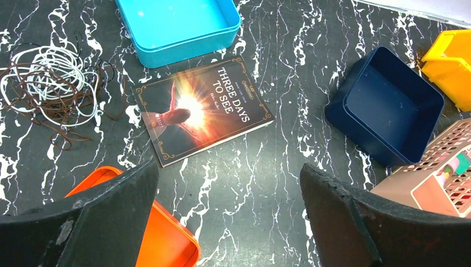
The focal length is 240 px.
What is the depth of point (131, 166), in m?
0.378
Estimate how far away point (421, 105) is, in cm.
52.8
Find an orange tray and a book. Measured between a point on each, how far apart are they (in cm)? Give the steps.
Orange tray: pixel (170, 250), depth ≈ 35.8 cm
Book: pixel (203, 107), depth ≈ 41.5 cm
Gap in the image plane ≈ 22.5 cm
Depth gap = 41.5 - 35.8 = 5.7 cm
Straight-line distance = √(gap in the image plane² + depth gap²) = √(22.5² + 5.7²) = 23.2 cm
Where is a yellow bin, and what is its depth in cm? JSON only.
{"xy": [447, 58], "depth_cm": 51.7}
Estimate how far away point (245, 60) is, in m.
0.468
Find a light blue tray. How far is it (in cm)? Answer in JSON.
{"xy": [179, 29], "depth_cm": 44.7}
